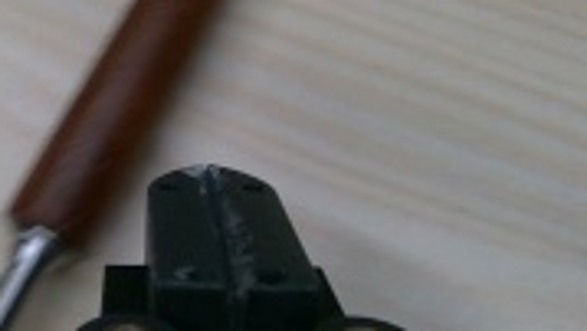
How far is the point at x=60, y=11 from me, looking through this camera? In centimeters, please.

15.8 cm

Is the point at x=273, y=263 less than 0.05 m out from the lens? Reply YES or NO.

NO

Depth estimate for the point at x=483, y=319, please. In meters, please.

0.144 m

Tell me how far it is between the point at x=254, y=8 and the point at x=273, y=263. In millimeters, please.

99 mm

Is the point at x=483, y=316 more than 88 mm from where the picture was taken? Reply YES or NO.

YES

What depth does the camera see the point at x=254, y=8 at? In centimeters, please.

16.6 cm

